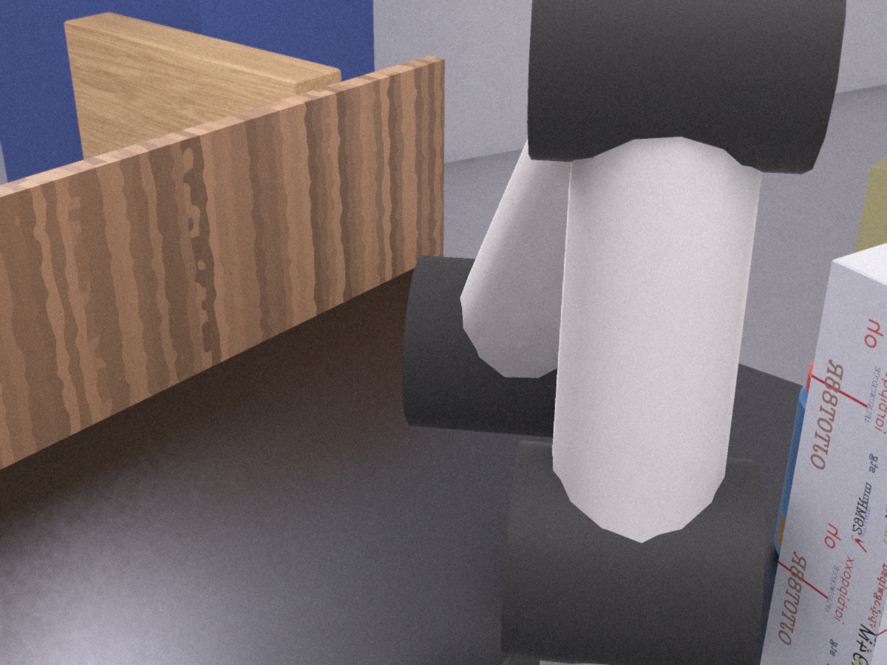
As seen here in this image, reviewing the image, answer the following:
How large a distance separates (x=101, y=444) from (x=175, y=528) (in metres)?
0.127

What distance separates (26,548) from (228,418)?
0.632 feet

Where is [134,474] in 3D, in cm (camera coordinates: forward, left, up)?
(84.1, 22.3, -10.3)

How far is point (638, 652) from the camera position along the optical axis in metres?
0.514

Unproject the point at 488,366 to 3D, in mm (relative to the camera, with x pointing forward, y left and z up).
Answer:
(635, -25, -19)

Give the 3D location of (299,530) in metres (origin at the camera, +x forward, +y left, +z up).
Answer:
(0.784, 0.097, -0.133)

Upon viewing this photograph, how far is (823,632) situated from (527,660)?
16.9 cm

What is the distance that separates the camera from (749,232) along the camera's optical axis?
18.71 inches

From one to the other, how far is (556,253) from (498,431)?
6.44 inches

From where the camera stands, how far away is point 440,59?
1093mm

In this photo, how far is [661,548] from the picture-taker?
0.501 meters

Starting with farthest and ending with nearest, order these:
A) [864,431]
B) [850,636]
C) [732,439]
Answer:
[732,439], [850,636], [864,431]

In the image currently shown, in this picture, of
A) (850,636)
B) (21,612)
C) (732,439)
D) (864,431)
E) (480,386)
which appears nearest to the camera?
(864,431)

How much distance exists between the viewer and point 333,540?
77.5cm

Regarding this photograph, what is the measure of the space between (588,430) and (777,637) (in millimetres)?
150

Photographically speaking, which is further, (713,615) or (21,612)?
(21,612)

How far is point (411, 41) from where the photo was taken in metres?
3.416

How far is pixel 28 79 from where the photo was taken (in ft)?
8.445

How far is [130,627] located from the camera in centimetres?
70.0

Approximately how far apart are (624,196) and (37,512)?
1.713ft

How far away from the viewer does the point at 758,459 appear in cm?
86.3

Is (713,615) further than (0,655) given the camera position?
No
